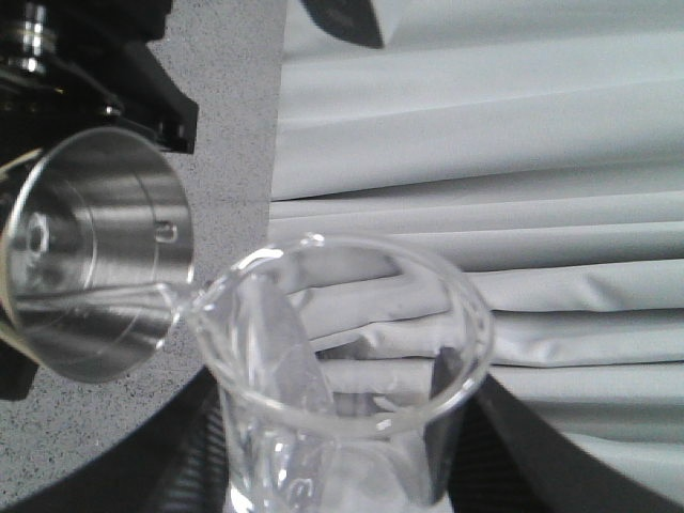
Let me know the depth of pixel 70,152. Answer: 3 in
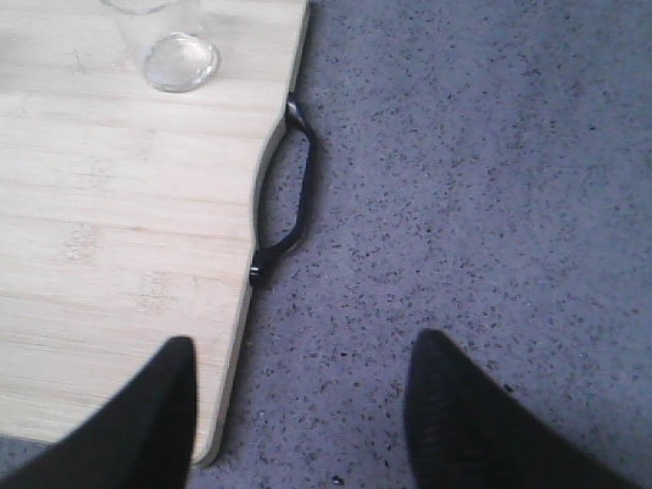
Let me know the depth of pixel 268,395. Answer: 11 in
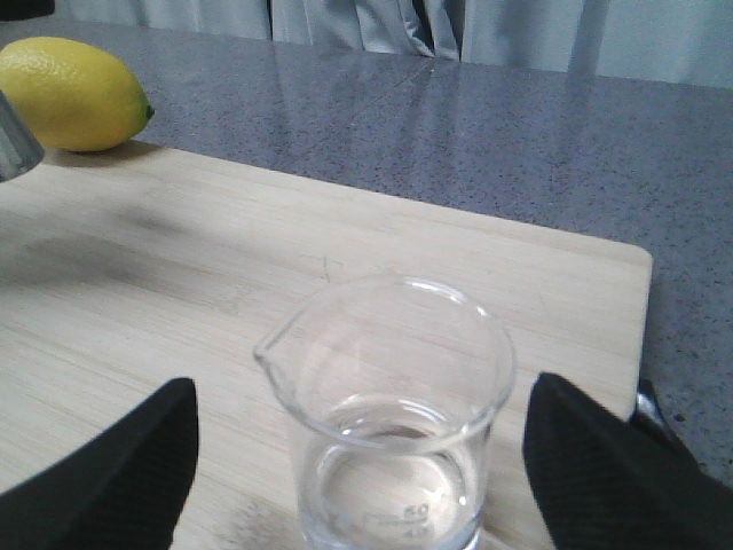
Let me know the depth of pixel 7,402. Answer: 7 in
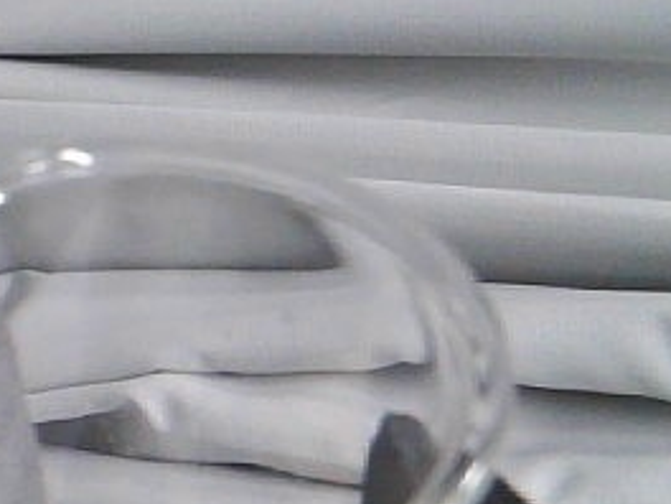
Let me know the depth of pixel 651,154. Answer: 22 in
